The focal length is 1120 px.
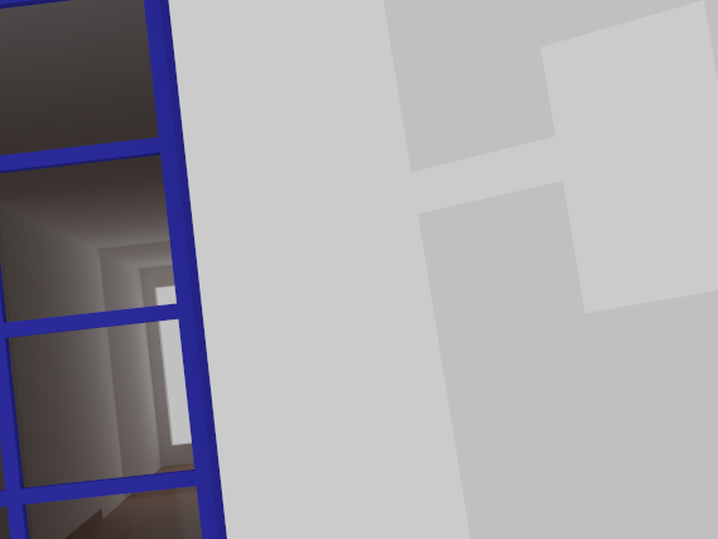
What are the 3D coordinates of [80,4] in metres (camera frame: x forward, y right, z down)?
(3.59, -0.90, -0.85)

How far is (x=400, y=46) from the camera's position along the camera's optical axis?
2.19 metres

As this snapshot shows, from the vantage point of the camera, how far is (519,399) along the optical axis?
2.16 meters

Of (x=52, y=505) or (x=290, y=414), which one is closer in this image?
(x=290, y=414)

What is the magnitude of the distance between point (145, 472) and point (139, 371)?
3.91ft

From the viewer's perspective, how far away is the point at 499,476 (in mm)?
2149

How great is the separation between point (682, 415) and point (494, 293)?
0.42 metres

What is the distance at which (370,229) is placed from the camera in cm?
217

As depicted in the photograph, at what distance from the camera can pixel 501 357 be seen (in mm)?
2165

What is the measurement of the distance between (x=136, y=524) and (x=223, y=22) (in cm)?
752

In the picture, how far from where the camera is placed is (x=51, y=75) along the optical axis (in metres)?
4.38

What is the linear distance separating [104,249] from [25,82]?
6766mm

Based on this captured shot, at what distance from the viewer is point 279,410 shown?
7.01 feet

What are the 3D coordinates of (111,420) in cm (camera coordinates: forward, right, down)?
(1059, -238, 146)

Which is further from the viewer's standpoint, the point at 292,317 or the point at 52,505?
the point at 52,505

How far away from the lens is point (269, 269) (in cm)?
215

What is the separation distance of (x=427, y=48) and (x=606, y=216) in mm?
471

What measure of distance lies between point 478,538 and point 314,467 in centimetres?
34

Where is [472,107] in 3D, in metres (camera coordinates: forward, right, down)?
(2.19, 0.22, -0.31)

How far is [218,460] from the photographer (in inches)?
83.6
